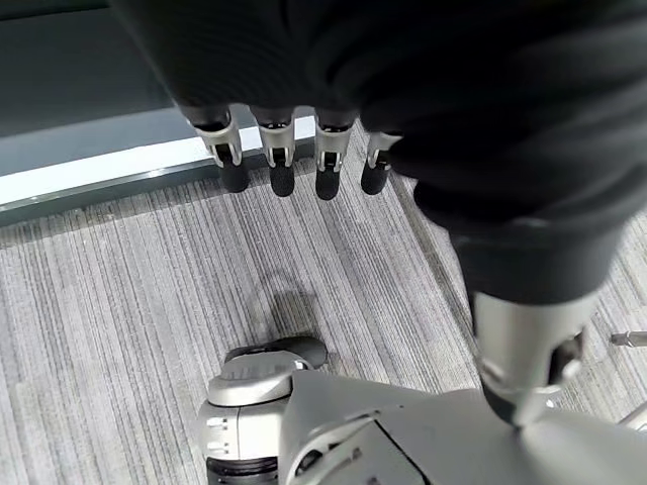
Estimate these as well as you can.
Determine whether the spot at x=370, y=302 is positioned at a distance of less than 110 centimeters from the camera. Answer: Yep
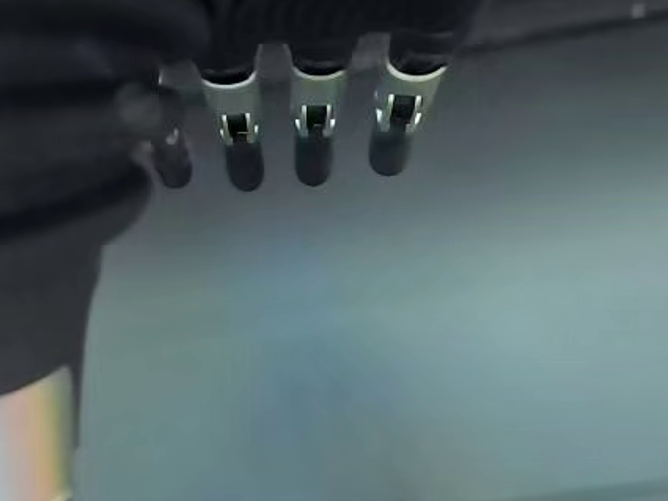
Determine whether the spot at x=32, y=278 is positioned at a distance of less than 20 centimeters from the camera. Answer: Yep
